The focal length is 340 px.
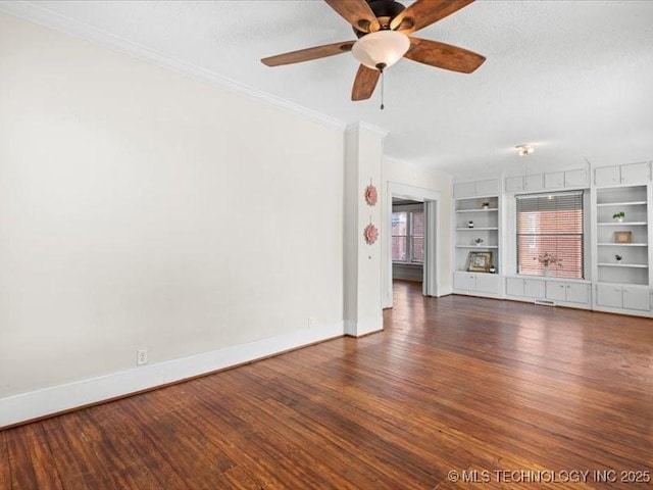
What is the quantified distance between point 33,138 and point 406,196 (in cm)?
579

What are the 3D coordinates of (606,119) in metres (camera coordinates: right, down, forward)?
(3.46, -1.55, 4.16)

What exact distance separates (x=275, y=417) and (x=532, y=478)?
5.29 ft

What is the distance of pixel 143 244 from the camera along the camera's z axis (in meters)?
2.84

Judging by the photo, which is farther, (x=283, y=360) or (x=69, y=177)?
(x=283, y=360)

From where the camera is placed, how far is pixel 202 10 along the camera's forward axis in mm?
2268

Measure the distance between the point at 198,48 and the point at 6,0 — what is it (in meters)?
1.19

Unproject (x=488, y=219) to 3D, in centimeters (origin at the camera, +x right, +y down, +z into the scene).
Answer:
(386, -60, 802)

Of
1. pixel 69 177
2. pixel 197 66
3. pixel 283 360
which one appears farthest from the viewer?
pixel 283 360

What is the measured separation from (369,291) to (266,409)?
242 cm

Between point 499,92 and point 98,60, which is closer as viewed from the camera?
point 98,60

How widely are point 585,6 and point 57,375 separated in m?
4.41

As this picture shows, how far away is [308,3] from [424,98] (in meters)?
1.87

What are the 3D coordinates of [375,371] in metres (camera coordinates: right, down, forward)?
(0.49, 1.24, 3.31)

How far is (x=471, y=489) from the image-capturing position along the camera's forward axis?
175cm

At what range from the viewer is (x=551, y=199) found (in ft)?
23.3

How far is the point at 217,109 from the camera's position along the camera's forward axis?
3.30 metres

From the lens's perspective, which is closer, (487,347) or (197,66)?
(197,66)

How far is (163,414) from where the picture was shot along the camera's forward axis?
8.11ft

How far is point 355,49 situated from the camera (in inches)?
79.8

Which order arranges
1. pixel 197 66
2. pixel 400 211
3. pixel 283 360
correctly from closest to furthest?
1. pixel 197 66
2. pixel 283 360
3. pixel 400 211

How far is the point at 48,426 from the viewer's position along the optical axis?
90.7 inches

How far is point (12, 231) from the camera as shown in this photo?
7.51ft
